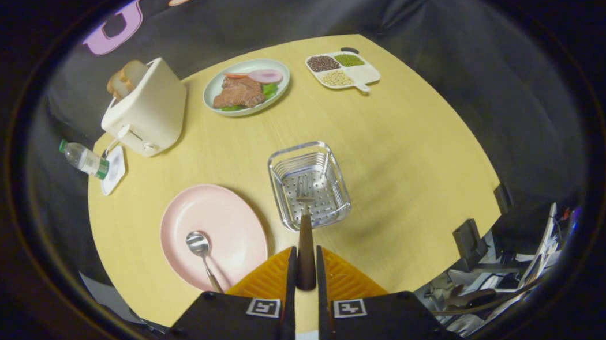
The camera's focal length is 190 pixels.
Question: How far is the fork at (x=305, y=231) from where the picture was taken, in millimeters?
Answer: 158 mm

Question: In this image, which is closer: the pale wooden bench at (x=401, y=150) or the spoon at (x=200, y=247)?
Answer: the spoon

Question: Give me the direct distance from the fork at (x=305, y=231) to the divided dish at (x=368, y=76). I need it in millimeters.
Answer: 411 mm

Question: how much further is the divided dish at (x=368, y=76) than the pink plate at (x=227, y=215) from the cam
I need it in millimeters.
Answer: 104 mm

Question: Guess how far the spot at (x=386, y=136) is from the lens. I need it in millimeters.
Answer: 327 mm

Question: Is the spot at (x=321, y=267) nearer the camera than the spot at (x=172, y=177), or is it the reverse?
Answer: the spot at (x=321, y=267)

